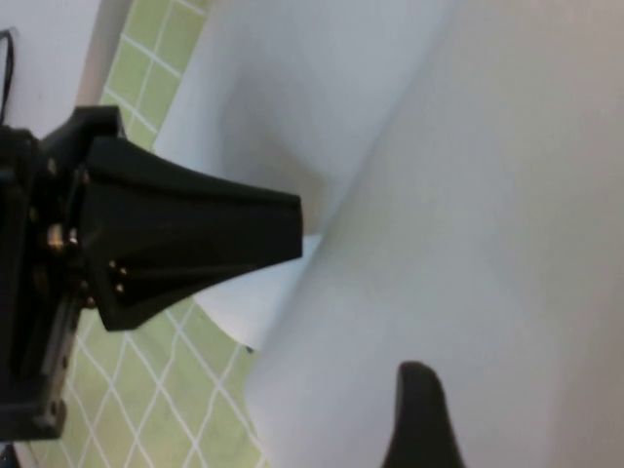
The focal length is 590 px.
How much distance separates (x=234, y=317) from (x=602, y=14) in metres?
0.191

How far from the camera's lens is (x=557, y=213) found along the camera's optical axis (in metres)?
0.171

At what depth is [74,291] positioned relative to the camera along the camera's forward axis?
0.632ft

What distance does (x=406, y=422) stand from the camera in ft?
0.301

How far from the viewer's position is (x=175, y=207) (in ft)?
0.629

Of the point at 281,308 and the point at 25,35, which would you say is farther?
the point at 25,35

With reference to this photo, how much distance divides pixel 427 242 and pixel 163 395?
0.205m

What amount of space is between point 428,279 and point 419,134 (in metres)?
0.052

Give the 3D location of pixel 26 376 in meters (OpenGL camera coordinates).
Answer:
(-0.079, -0.036, -0.165)

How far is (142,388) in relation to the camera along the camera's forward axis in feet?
1.170

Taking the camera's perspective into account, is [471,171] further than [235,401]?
No

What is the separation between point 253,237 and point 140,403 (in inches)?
7.90

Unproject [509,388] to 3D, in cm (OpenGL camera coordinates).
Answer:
(5.9, -4.2, -17.5)

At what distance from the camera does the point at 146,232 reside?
18.8 cm

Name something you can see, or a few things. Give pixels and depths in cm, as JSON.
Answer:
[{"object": "white paper", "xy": [478, 196], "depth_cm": 18.9}]

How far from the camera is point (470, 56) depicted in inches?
7.70

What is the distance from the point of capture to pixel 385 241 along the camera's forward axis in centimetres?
21.4
